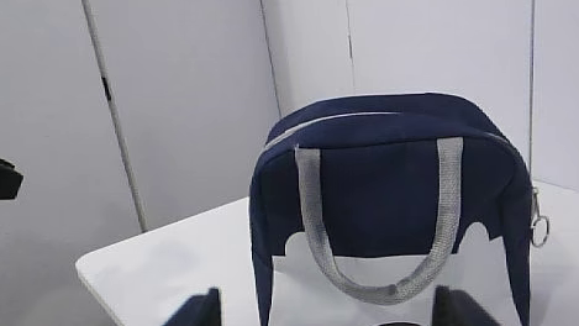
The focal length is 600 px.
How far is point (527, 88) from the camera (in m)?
0.877
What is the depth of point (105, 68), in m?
1.140
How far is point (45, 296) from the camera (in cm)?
118.6
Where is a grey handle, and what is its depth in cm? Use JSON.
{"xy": [415, 283], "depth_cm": 44.5}
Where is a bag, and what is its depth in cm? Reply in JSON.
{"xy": [388, 199], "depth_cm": 46.8}
